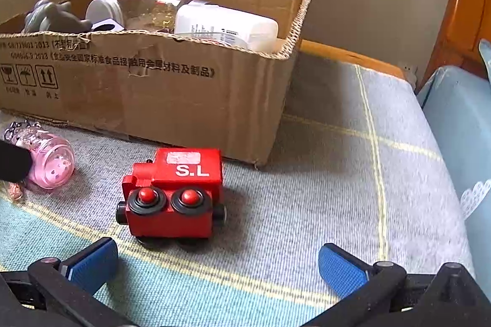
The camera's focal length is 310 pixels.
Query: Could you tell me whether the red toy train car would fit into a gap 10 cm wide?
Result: yes
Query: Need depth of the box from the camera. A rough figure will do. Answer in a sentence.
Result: Looking through the camera, the box is about 17 cm away.
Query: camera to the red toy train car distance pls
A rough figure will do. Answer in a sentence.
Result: The red toy train car appears at a camera distance of 15 cm.
